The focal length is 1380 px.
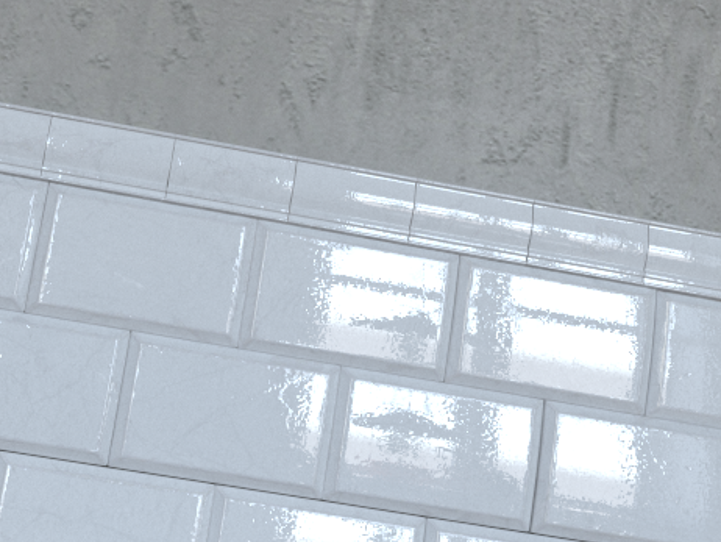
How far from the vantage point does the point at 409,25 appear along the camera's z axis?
1.34 m

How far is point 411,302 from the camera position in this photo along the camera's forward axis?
1.26m

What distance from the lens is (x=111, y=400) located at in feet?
3.95

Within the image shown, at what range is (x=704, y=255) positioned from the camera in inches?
52.2

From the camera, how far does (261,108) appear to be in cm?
130

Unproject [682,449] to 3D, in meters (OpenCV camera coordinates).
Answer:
(0.29, 0.16, 1.30)

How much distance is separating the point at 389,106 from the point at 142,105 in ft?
0.78

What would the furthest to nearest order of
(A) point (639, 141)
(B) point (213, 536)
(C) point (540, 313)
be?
(A) point (639, 141)
(C) point (540, 313)
(B) point (213, 536)

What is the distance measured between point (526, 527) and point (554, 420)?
0.10 metres

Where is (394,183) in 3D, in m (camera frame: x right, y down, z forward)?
(0.03, -0.08, 1.28)

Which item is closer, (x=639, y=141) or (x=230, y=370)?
(x=230, y=370)

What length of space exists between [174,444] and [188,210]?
208mm

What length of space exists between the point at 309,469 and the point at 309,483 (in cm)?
1

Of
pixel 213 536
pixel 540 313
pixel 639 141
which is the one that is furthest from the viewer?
pixel 639 141

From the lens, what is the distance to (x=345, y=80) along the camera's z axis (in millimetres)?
1322

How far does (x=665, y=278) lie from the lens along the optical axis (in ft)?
4.32

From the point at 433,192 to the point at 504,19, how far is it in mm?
207

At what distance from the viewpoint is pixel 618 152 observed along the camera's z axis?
1.37 meters

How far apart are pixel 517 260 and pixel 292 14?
0.32m

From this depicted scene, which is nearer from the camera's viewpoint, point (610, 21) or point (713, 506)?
point (713, 506)

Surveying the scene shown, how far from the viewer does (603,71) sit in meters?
1.38

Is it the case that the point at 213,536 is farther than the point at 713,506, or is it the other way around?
the point at 713,506

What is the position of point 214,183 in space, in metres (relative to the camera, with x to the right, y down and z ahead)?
(-0.13, -0.08, 1.24)
